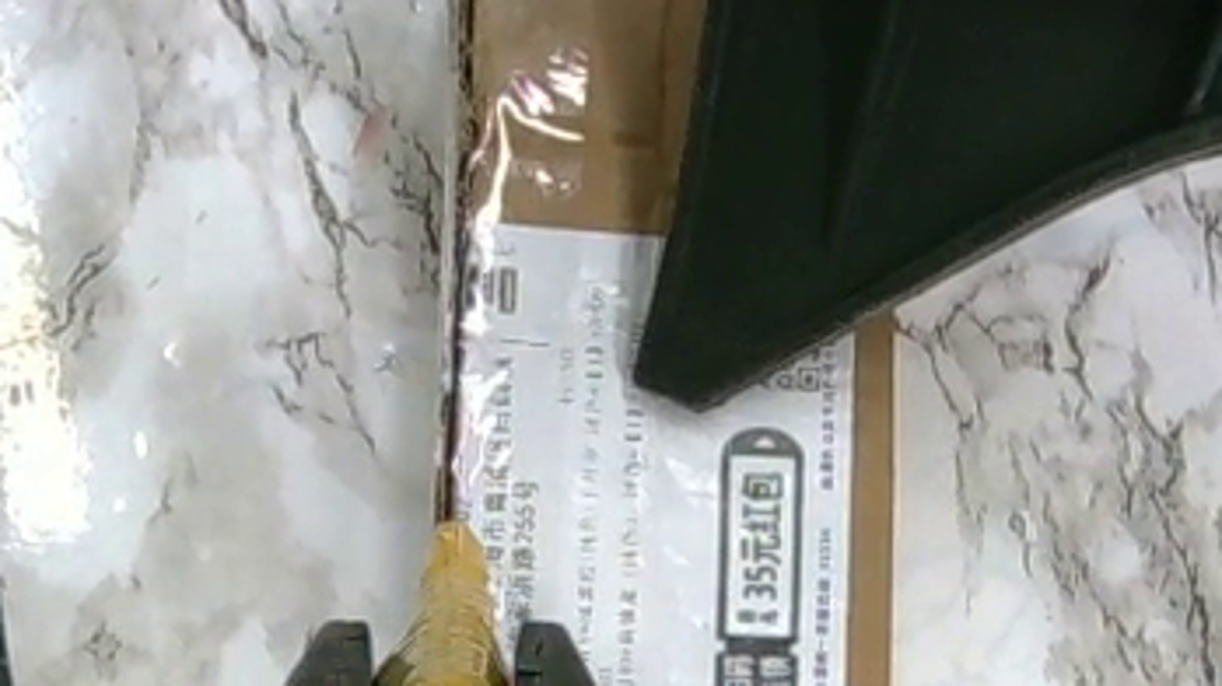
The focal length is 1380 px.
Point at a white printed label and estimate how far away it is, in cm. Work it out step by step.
Location: (684, 537)
Edges: (456, 461), (848, 476)
Size in the image = sqrt((848 - 456)^2 + (476 - 461)^2) = 392 px
Real size: about 6.3 cm
Depth = focal length * real size / size in the image = 1380 * 6.3 / 392 = 22.2 cm
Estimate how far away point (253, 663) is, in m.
0.28
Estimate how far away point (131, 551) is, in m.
0.28
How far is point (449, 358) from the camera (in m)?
0.22
